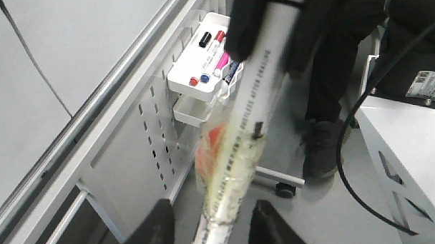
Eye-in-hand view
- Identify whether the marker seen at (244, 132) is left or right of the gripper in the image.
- Right.
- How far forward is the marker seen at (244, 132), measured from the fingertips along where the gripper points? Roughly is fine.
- 0.02 m.
